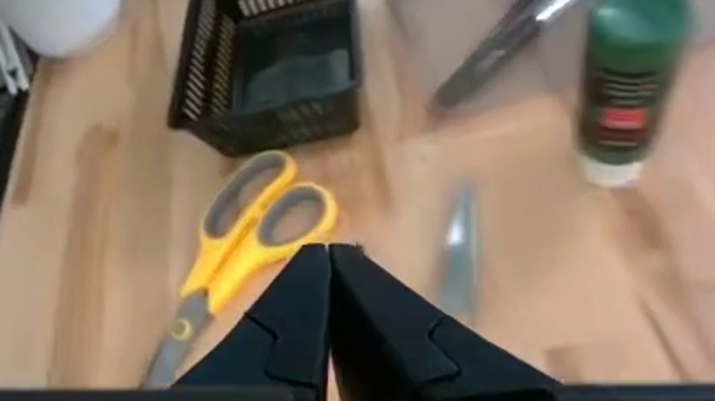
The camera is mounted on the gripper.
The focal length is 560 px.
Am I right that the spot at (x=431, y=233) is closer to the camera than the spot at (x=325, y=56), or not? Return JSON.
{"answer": true}
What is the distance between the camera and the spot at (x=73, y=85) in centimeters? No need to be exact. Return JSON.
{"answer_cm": 43}
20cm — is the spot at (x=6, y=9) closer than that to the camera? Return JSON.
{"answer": false}
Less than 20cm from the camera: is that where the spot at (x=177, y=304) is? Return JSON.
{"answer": false}
